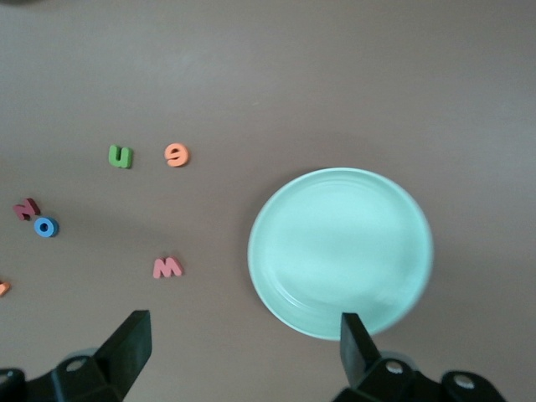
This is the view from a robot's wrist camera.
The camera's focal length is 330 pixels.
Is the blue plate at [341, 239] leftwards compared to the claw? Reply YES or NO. NO
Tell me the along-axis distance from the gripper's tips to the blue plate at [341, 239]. 209mm ahead.
